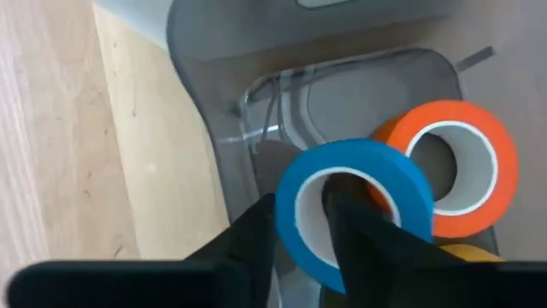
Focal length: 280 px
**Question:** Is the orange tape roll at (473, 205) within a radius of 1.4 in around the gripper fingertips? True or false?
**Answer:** false

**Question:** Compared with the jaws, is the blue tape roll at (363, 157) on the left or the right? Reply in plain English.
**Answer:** Aligning the TCP with the blue tape roll at (363, 157) requires a shift to the right.

